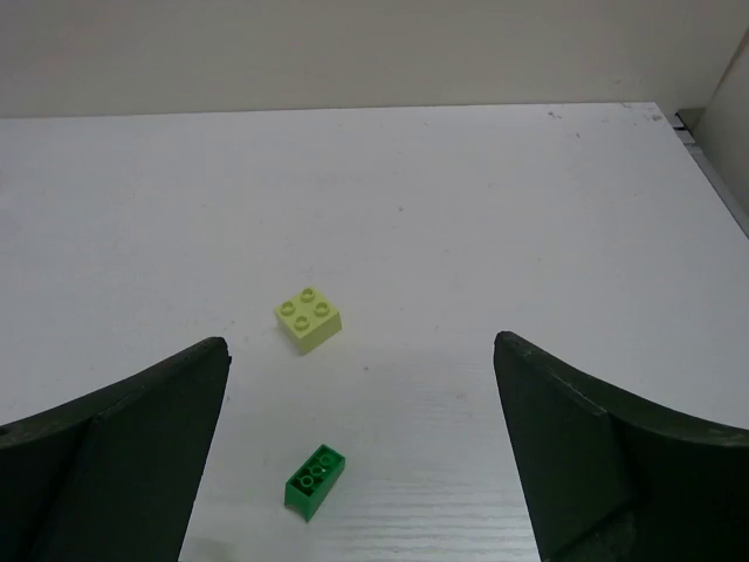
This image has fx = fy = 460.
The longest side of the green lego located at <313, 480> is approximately 34 mm.
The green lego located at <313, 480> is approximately 18 mm in width.
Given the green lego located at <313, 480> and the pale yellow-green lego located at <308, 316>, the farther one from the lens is the pale yellow-green lego.
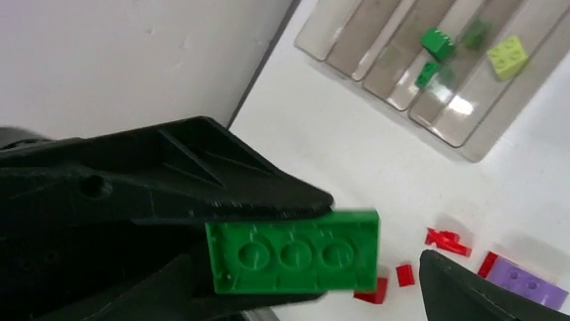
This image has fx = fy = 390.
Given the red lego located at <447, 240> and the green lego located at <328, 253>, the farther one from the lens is the red lego.
